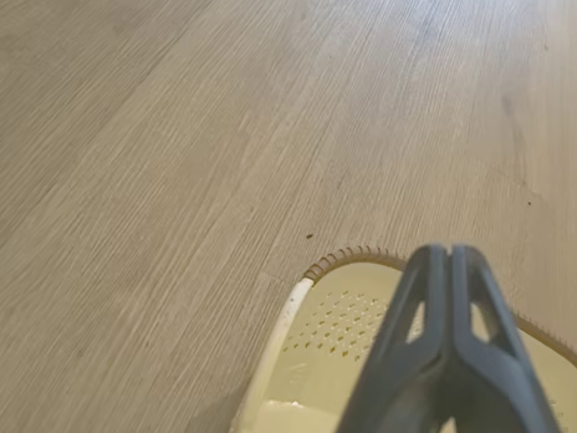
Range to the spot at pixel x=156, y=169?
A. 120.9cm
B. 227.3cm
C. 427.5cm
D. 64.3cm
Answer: D. 64.3cm
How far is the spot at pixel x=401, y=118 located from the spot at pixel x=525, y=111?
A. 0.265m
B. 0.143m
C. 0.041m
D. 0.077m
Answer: A. 0.265m
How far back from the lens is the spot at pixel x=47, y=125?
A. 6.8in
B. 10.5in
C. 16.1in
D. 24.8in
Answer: D. 24.8in
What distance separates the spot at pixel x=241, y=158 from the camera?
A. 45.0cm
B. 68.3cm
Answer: B. 68.3cm
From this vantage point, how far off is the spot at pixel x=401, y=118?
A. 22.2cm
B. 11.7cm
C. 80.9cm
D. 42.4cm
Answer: C. 80.9cm
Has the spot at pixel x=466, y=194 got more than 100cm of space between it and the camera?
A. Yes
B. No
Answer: B. No
